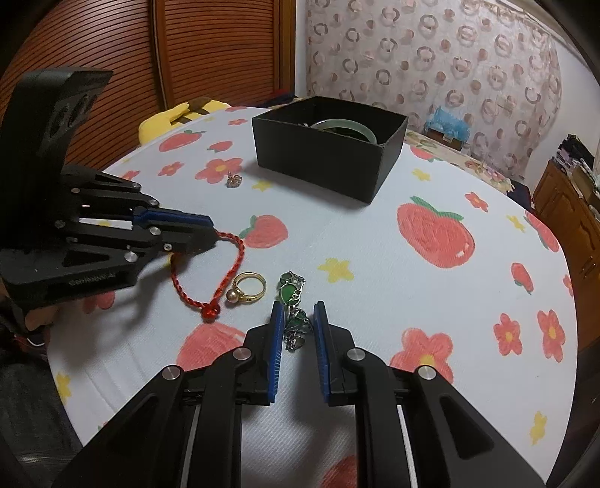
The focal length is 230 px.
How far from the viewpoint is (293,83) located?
72.36 inches

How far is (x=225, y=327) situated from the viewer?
4.91 inches

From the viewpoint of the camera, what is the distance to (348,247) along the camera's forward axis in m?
0.164

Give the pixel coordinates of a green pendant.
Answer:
(290,293)

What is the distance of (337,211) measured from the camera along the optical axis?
0.188 meters

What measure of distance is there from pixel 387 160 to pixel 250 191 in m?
0.129

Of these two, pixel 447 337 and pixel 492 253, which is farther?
pixel 492 253

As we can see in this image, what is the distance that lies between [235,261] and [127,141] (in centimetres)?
91.4

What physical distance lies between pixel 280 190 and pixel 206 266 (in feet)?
0.323

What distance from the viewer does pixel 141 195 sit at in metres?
0.135

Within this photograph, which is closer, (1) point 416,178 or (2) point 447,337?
(2) point 447,337

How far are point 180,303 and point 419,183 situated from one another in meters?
0.254

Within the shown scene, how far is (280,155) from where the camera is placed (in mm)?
209

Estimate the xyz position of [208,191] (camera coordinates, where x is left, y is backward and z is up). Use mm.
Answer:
(89, -210, 61)

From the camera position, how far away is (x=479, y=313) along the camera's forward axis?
124 millimetres

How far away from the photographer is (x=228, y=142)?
28.6cm

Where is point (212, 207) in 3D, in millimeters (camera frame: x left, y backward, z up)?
(77, -193, 41)

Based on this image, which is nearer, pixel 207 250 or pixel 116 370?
pixel 116 370
